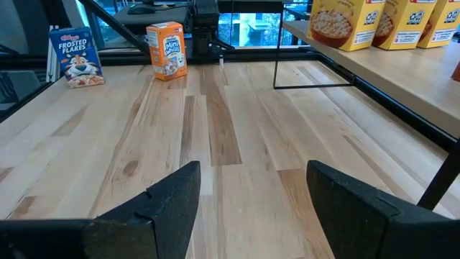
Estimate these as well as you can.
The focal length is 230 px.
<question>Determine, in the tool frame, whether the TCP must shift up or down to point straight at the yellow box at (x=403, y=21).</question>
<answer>up</answer>
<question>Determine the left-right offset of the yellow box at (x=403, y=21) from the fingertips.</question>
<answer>18.6 centimetres right</answer>
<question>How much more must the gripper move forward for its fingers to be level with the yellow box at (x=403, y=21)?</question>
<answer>19.9 centimetres</answer>
